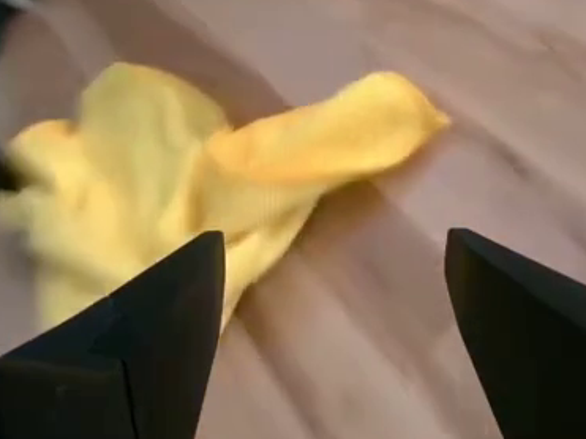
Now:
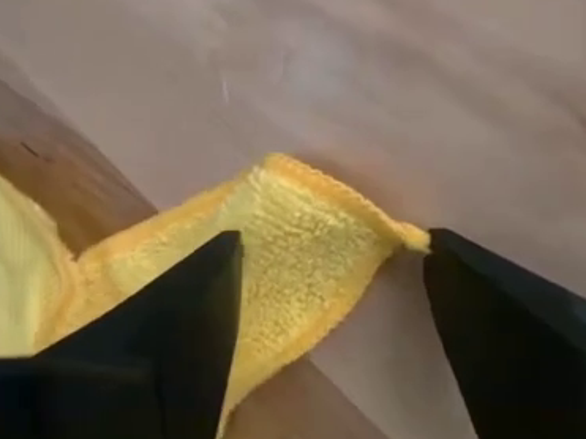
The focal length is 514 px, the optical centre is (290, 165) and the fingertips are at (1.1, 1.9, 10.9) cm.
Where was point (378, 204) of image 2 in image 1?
[429, 98]
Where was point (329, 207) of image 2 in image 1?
[401, 98]
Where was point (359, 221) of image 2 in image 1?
[416, 107]
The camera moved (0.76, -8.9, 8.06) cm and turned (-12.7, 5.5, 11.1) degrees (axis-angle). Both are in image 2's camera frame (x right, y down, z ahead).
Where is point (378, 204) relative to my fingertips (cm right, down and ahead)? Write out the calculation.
Same point in image 1: (429, 98)
Lens distortion: small
Without the rotation = (429, 98) rotated by (12.7, -5.5, -11.1) degrees = (357, -43)
Parallax in y = -43 - 204 = -247 px
Pixels from centre = -43 - 165 = -208 px
Depth = (focal length × move down - pixels from centre × move ahead) / parallax = (514 × (-8.9) - (-208) × 8.06) / (-247) = (-4574.6 - (-1676.48)) / (-247) = -2898.12 / (-247) = 11.7 cm
Right of the camera = (x - centre x) × depth / focal length = (378 - 290) × 11.7 / 514 = 2.0 cm
Down from the camera = (y - centre y) × depth / focal length = (204 - 165) × 11.7 / 514 = 0.9 cm
Offset = (right, down, depth) - fingertips = (2.0, 0.9, 11.7) - (1.1, 1.9, 10.9) = (0.9, -1.0, 0.8) cm
Between the fingers? maybe
